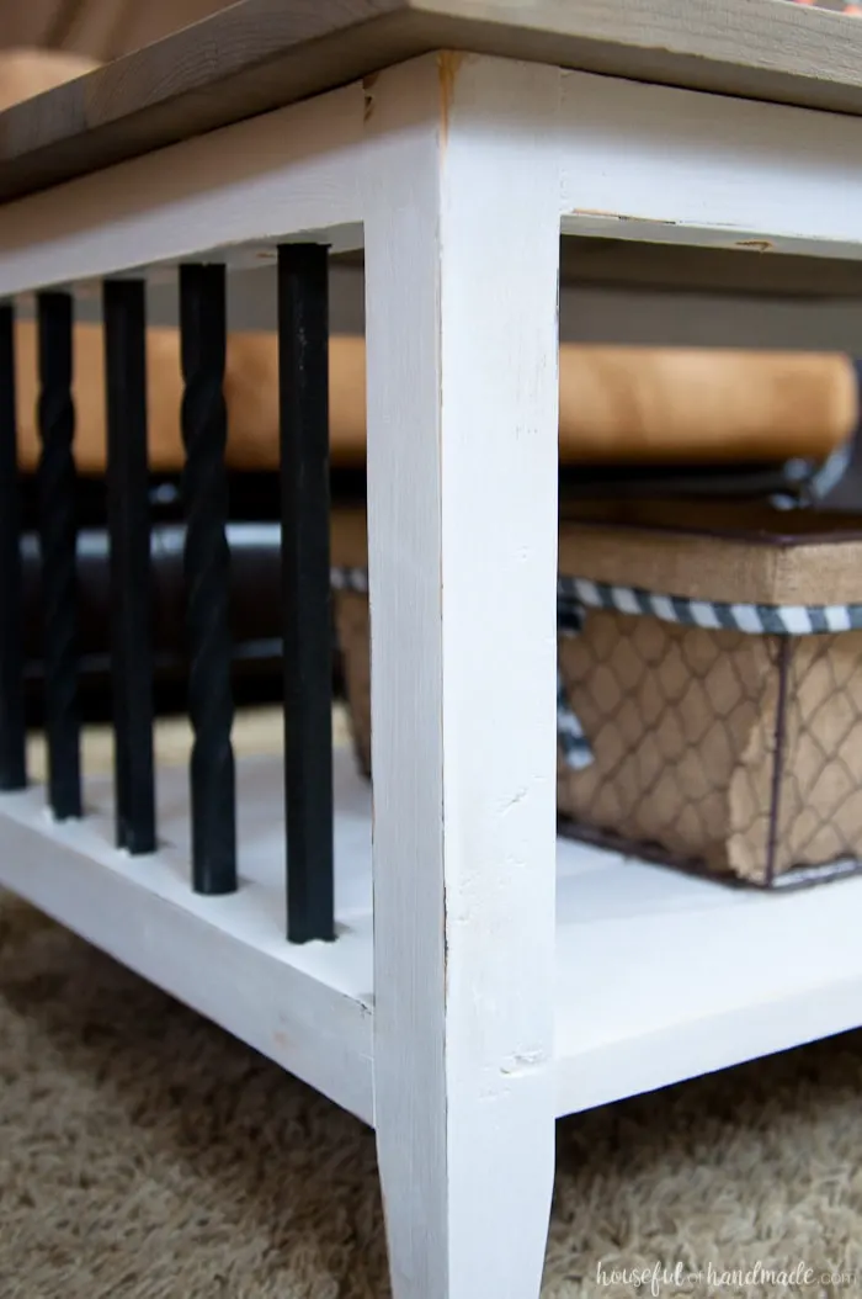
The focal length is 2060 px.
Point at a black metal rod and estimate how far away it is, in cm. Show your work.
Position in the image: (304, 587)
Edges: (304, 244), (309, 940)
Size in pixels = sqrt((309 - 304)^2 + (940 - 244)^2) = 696 px
Actual size ≈ 23.0 cm
Depth = focal length * actual size / size in pixels = 2060 * 23.0 / 696 = 68.1 cm
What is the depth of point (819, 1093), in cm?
80.7
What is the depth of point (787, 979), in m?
0.681
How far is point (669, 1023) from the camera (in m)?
0.648
